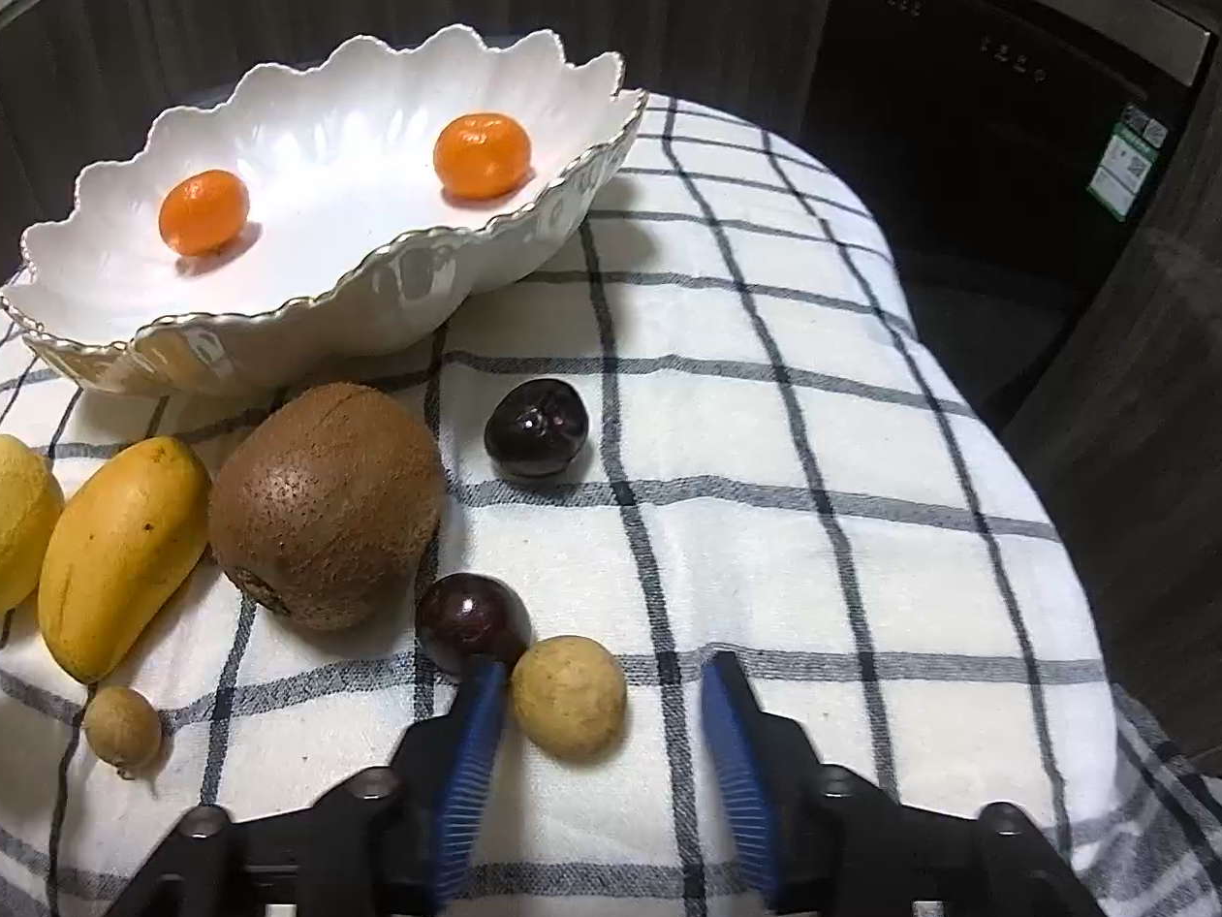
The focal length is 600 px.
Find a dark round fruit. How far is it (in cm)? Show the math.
Location: (472, 621)
Opposite edges: (418, 631), (525, 615)
Size in pixels = sqrt((525 - 418)^2 + (631 - 615)^2) = 108 px
Real size: about 2.5 cm
Depth = focal length * real size / size in pixels = 600 * 2.5 / 108 = 13.9 cm
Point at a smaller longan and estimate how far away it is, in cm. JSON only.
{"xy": [123, 725], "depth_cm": 10.6}
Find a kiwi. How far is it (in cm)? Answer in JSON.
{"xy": [327, 505], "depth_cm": 11.7}
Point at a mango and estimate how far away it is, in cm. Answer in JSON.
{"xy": [118, 558], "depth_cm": 12.0}
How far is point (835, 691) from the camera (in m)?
0.142
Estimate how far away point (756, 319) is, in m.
0.219
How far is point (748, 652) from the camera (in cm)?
14.8
